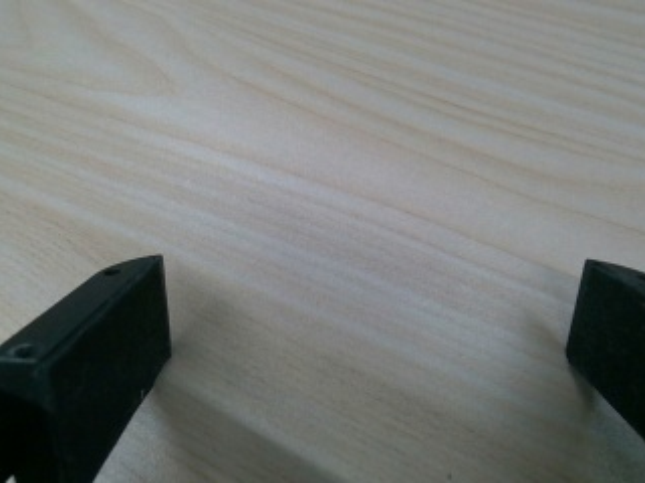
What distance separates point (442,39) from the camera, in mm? Depth: 147 mm.
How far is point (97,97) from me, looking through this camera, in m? Looks like 0.136 m.
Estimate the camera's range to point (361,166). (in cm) The depth is 12.4 cm.
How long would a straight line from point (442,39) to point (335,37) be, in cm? ~3.6 cm
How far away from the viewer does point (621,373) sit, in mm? 73 mm.
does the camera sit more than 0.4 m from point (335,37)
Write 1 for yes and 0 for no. 0
